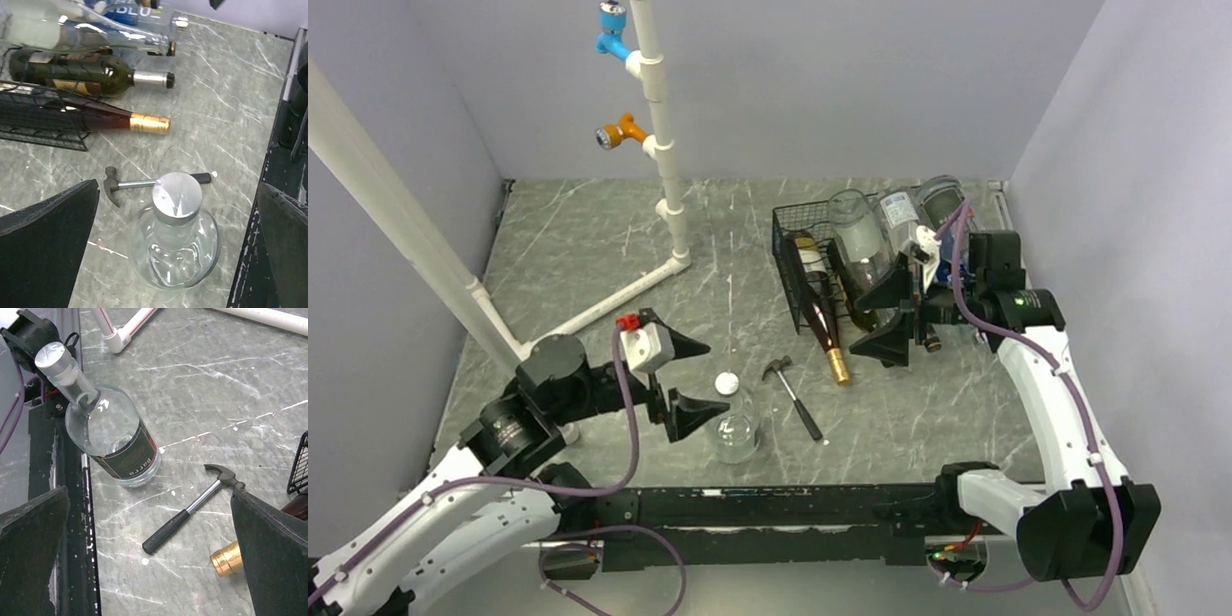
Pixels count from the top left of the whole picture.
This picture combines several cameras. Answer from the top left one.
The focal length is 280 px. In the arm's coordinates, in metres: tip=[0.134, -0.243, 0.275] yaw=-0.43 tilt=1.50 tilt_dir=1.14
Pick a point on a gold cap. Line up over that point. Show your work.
Gold cap: at (149, 123)
Spot straight below the gripper: (176, 210)
Error right in the picture ≈ -0.050 m
Error up in the picture ≈ 0.227 m
Picture right, in the arm's axes = (cos(yaw), sin(yaw)) = (cos(-0.43), sin(-0.43)) = (0.909, -0.417)
Picture up, in the arm's axes = (-sin(yaw), cos(yaw)) = (0.417, 0.909)
Move = error right × picture right + error up × picture up = -0.050 × (0.909, -0.417) + 0.227 × (0.417, 0.909) = (0.049, 0.227) m
Target = tip + move = (0.134, -0.243) + (0.049, 0.227) = (0.183, -0.016) m
Distance to move = √(0.049² + 0.227²) = 0.232 m
Lined up to begin with (within 0.02 m)? 0.232 ≥ 0.02, so no
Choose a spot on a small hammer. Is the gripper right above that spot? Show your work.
Small hammer: at (134, 184)
Spot straight below the gripper: (176, 210)
Error right in the picture ≈ -0.068 m
Error up in the picture ≈ 0.139 m
Picture right, in the arm's axes = (cos(yaw), sin(yaw)) = (cos(-0.43), sin(-0.43)) = (0.909, -0.417)
Picture up, in the arm's axes = (-sin(yaw), cos(yaw)) = (0.417, 0.909)
Move = error right × picture right + error up × picture up = -0.068 × (0.909, -0.417) + 0.139 × (0.417, 0.909) = (-0.004, 0.155) m
Target = tip + move = (0.134, -0.243) + (-0.004, 0.155) = (0.130, -0.088) m
Distance to move = √((-0.004)² + 0.155²) = 0.155 m
Lined up (within 0.02 m)? 0.155 ≥ 0.02, so no
